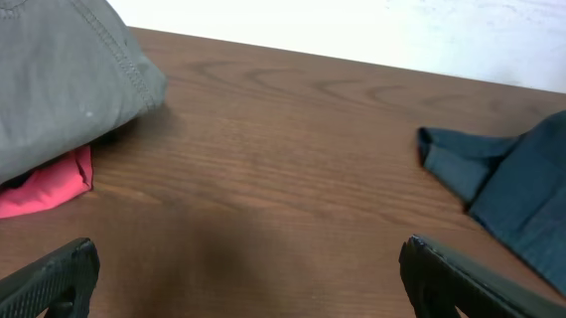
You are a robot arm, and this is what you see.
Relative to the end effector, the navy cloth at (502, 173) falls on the right.
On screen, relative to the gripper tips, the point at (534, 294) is lower.
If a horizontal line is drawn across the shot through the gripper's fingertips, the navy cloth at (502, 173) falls above it.
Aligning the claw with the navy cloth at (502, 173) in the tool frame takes 320 mm right and 145 mm down.
